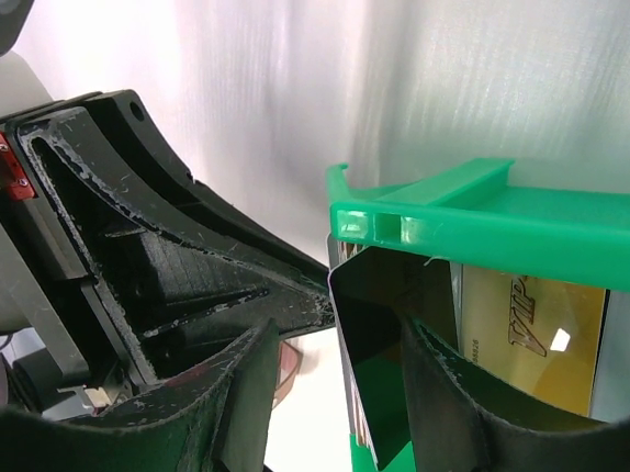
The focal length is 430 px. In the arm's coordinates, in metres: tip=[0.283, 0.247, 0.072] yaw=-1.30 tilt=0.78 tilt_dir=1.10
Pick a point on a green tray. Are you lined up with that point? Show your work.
Green tray: pixel (626, 242)
Going straight down, the gripper lands at: (418, 273)
Error right in the picture ≈ 0.077 m
Error up in the picture ≈ 0.051 m
Picture right, in the arm's axes = (cos(yaw), sin(yaw)) = (cos(-1.30), sin(-1.30)) = (0.267, -0.964)
Picture up, in the arm's axes = (-sin(yaw), cos(yaw)) = (0.964, 0.267)
Move = error right · picture right + error up · picture up = 0.077 · (0.267, -0.964) + 0.051 · (0.964, 0.267) = (0.070, -0.061) m
Goal = tip + move = (0.283, 0.247) + (0.070, -0.061) = (0.353, 0.186) m
Length of the move = √(0.070² + (-0.061)²) = 0.093 m
Lined up (within 0.02 m)? 0.093 ≥ 0.02, so no
